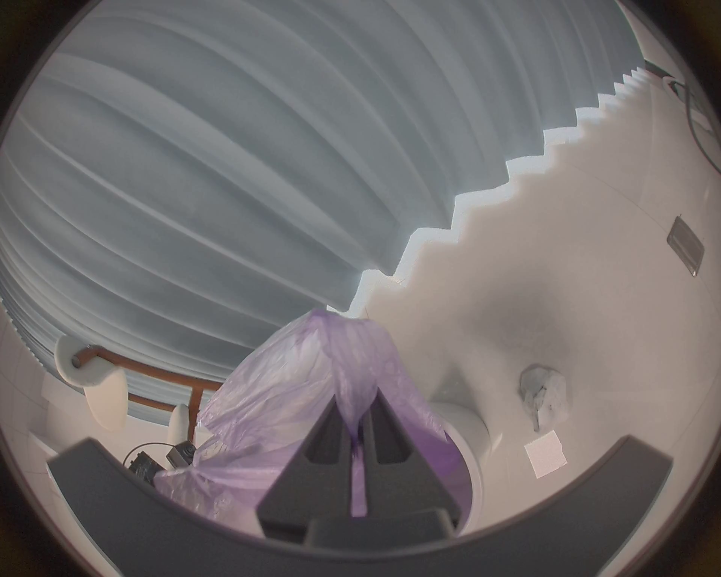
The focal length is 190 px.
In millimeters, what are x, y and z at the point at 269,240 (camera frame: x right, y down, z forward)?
(-217, -117, 436)

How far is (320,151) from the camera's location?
0.32 metres

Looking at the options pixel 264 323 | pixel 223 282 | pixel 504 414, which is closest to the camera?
pixel 504 414

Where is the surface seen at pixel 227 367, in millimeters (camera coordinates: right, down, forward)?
(-518, 302, 641)

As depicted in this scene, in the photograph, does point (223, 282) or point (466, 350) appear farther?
point (223, 282)

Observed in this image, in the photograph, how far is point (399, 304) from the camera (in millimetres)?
517

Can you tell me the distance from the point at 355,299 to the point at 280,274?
0.25 metres

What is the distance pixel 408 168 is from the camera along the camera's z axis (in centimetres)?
40.3

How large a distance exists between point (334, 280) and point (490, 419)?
0.51 metres

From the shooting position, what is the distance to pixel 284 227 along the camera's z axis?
0.43m

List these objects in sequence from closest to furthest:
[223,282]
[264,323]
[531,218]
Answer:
[531,218], [223,282], [264,323]

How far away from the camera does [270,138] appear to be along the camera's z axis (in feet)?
0.97

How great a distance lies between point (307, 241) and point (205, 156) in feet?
0.99

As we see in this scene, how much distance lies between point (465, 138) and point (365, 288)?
19.78 inches

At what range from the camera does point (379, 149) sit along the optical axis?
35.8cm

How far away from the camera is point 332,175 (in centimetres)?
36.7

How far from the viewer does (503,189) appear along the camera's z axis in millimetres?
433

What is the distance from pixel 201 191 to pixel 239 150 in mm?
122

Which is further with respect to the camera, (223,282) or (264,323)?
(264,323)

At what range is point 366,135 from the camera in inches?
13.02

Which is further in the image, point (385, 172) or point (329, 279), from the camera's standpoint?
point (329, 279)

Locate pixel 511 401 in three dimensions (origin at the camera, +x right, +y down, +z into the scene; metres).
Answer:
(0.272, 0.200, 0.263)

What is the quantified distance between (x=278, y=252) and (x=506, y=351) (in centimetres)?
54.6
